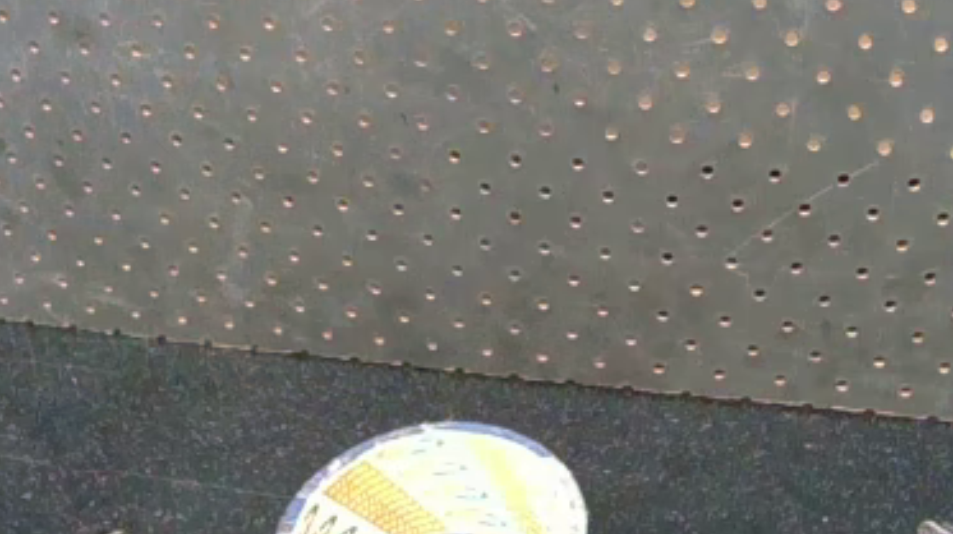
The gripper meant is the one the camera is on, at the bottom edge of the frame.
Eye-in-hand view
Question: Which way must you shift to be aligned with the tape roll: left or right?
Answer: Left.

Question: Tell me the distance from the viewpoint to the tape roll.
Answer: 29.4 cm.

